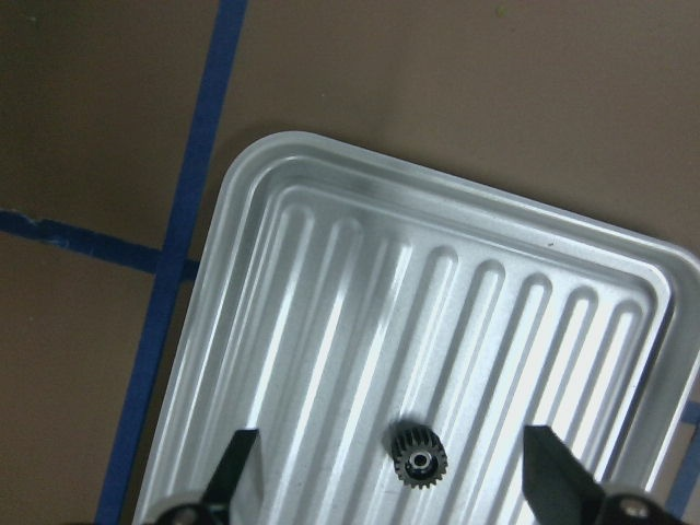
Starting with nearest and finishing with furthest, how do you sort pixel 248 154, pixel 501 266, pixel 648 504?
pixel 648 504, pixel 248 154, pixel 501 266

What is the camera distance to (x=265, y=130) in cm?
19.5

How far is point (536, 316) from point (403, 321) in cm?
5.5

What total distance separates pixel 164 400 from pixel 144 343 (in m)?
0.024

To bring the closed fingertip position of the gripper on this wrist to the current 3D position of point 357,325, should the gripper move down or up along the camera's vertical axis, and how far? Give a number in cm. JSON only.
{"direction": "up", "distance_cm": 3.2}

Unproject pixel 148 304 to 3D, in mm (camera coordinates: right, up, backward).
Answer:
(-81, -17, -203)

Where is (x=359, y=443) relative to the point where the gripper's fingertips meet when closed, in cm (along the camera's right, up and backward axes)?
(-0.9, -1.8, -5.3)

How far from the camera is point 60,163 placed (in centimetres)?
19.3

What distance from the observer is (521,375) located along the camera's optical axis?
0.211 meters

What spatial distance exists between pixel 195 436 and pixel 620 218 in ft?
0.639

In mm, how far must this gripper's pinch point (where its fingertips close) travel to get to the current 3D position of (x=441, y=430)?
60

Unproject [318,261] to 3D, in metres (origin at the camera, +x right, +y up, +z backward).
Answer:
(-0.013, 0.000, -0.202)

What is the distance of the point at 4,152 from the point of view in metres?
0.192

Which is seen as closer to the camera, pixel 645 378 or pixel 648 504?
pixel 648 504

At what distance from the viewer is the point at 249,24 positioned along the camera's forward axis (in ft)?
0.621

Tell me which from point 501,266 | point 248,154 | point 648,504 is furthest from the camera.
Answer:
point 501,266

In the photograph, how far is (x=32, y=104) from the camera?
0.190 metres

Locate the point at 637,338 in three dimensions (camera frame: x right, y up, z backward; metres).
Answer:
(0.118, -0.032, -0.211)

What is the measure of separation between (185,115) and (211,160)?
0.019 m

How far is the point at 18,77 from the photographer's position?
7.42 inches

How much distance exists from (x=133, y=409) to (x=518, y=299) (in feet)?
0.537

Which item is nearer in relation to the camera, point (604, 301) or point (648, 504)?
point (648, 504)

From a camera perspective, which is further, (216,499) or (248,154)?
(248,154)

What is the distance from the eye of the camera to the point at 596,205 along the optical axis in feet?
0.668

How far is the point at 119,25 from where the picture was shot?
0.615ft

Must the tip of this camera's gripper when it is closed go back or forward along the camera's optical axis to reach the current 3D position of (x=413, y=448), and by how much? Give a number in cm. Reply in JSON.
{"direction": "forward", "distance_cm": 4.1}

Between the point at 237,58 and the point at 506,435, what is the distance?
0.611 feet
